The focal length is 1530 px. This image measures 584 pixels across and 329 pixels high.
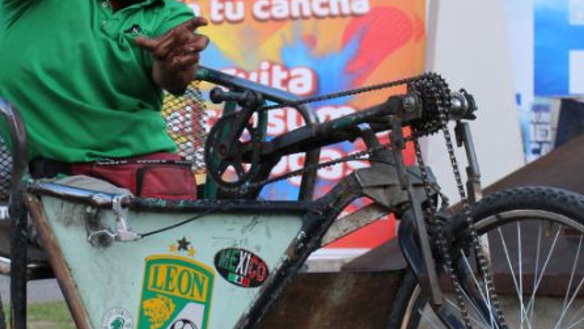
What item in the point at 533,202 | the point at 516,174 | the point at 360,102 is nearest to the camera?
the point at 533,202

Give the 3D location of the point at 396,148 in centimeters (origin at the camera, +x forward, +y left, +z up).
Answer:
(363, -25, 4)

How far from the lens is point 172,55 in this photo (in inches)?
151

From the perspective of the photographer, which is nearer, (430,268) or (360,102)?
(430,268)

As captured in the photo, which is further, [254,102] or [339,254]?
[339,254]

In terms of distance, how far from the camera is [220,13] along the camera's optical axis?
16.9 m

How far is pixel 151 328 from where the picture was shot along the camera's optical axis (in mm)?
3853

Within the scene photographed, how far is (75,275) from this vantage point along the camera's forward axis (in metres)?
3.94

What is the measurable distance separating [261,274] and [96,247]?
1.50 feet

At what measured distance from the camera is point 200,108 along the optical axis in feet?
15.8

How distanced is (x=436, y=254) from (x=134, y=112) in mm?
1096

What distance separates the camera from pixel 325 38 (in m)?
17.0

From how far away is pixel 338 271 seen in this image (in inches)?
151

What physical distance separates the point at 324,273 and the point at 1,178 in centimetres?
119

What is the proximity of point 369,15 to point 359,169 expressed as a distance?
1341 centimetres

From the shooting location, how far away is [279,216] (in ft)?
12.3

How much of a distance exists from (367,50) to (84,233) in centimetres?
1321

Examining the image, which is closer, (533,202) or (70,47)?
(533,202)

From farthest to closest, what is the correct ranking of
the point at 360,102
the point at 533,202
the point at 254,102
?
the point at 360,102, the point at 254,102, the point at 533,202

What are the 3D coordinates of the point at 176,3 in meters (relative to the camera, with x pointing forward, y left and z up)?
(4.51, 0.34, 0.47)

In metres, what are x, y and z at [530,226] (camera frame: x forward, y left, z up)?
(3.59, -0.56, -0.14)

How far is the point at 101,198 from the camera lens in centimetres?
383

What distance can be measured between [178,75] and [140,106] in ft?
1.25
